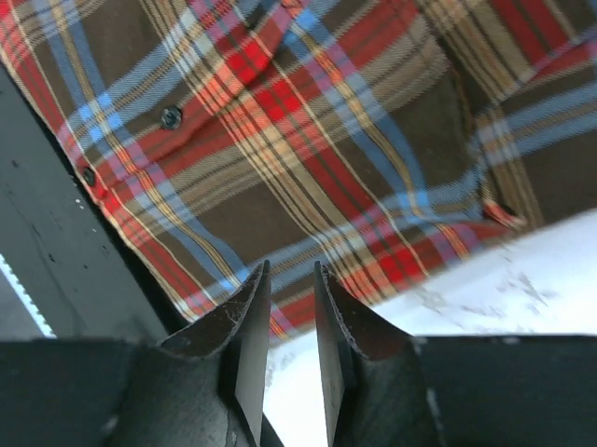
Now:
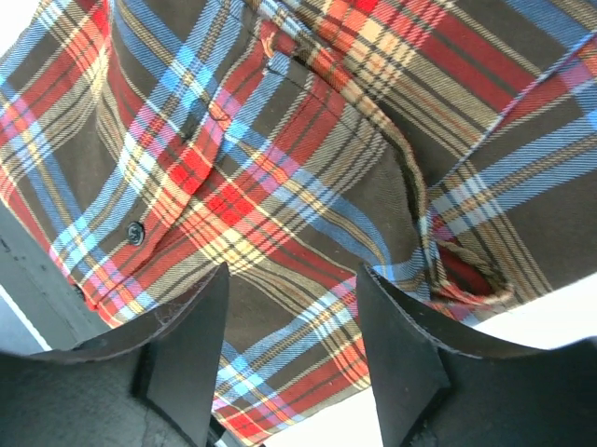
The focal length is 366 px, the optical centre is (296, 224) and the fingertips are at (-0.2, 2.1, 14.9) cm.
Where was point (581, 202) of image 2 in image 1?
[584, 153]
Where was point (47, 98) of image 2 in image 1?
out of view
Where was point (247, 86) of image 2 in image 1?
out of view
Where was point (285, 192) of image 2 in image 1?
[337, 95]
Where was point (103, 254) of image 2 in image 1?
[128, 135]
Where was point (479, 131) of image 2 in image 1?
[514, 81]
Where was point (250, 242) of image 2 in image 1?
[288, 143]
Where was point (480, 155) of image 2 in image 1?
[510, 103]
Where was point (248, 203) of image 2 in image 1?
[298, 100]
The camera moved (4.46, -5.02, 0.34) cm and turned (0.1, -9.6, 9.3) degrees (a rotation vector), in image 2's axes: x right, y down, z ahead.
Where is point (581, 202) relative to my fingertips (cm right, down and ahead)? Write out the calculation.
Match in image 1: (584, 153)
Lens distortion: small
With the camera's turn undone = (584, 153) rotated by (-0.1, 9.6, -9.3) degrees = (680, 83)
Shift in y = 83 − 202 = -119 px
Pixels from centre = 83 − 224 = -141 px
Depth = (focal length × move down − pixels from centre × move ahead) / shift = (366 × (-5.02) − (-141) × 0.34) / (-119) = (-1837.32 − (-47.94)) / (-119) = -1789.38 / (-119) = 15.0 cm
Right of the camera = (x − centre x) × depth / focal length = (581 − 296) × 15.0 / 366 = 11.7 cm
Down from the camera = (y − centre y) × depth / focal length = (202 − 224) × 15.0 / 366 = -0.9 cm
Offset = (right, down, depth) − fingertips = (11.7, -0.9, 15.0) − (-0.2, 2.1, 14.9) = (11.9, -3.0, 0.1) cm
Is that point where the fingertips would close? no
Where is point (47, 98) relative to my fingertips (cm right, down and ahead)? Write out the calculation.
Match in image 1: out of view, so can't triangulate
Depth ≈ 20.9 cm
Right of the camera ≈ -14.5 cm
Down from the camera ≈ -7.3 cm
Offset = (right, down, depth) − fingertips = (-14.5, -7.3, 20.9) − (-0.2, 2.1, 14.9) = (-14.3, -9.4, 6.0) cm
Is that point where the fingertips would close? no
